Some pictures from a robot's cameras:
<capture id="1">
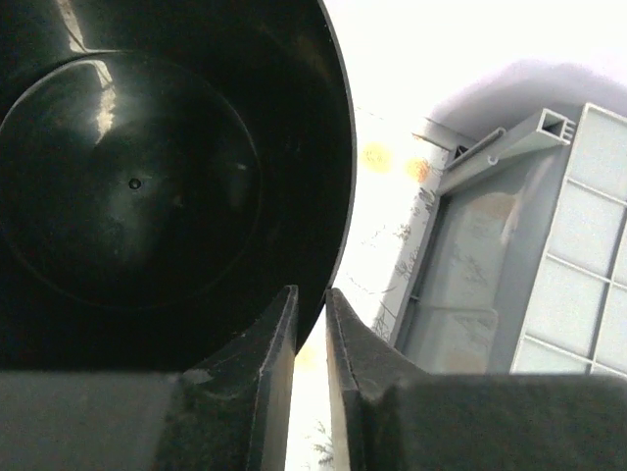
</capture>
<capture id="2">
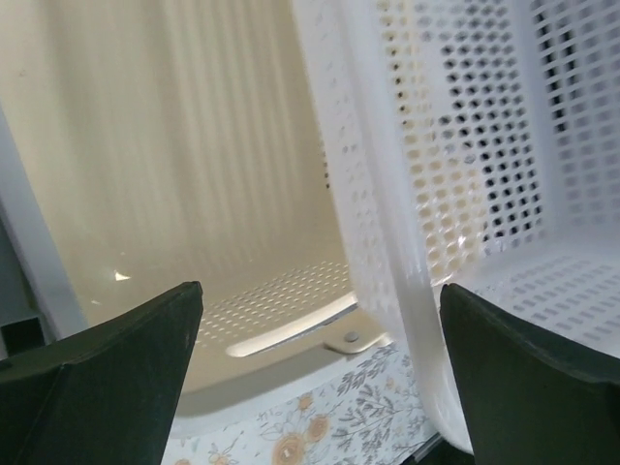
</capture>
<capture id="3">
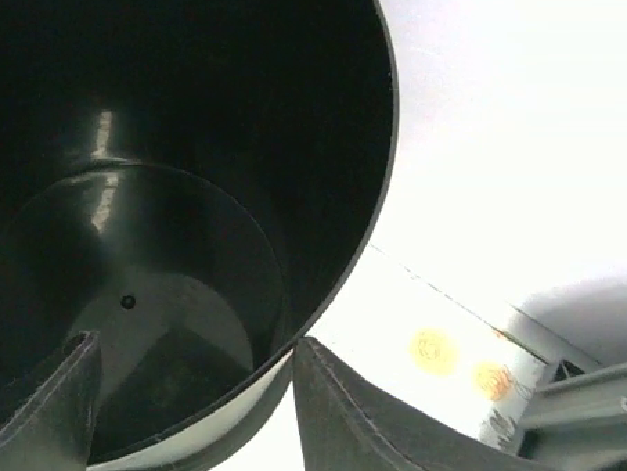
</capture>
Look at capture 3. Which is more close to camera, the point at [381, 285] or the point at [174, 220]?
the point at [174, 220]
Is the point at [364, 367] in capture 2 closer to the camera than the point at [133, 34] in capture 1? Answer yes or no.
no
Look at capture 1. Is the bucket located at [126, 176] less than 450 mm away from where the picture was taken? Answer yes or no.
yes
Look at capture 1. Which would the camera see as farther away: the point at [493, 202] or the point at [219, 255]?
the point at [493, 202]
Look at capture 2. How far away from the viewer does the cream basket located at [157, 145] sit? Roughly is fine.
358 mm
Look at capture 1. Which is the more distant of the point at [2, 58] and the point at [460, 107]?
the point at [460, 107]
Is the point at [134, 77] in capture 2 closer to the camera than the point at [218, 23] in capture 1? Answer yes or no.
no
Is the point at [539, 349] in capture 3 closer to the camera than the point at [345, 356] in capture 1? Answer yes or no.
no
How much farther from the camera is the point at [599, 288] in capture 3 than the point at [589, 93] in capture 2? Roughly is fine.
86 mm
